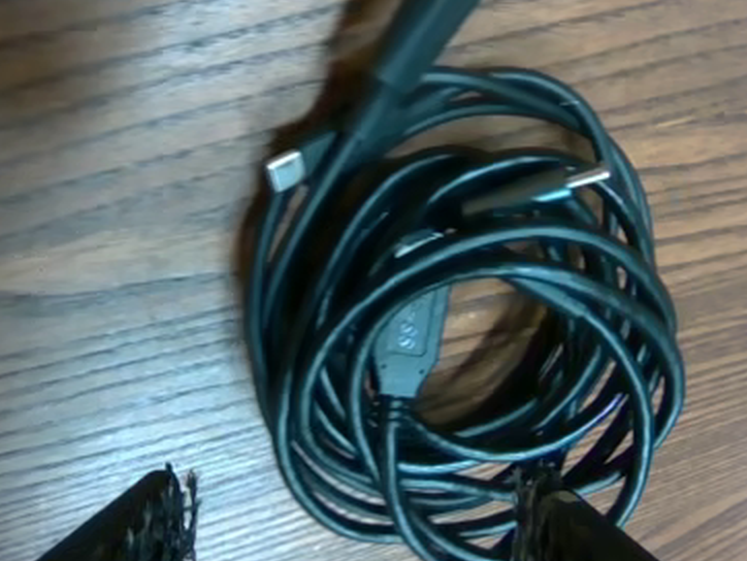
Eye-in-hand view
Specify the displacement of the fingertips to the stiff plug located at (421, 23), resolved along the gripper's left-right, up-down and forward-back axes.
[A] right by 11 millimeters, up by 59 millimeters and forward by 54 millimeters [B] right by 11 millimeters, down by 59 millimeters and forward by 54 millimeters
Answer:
A
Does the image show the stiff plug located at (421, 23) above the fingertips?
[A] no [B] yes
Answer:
B
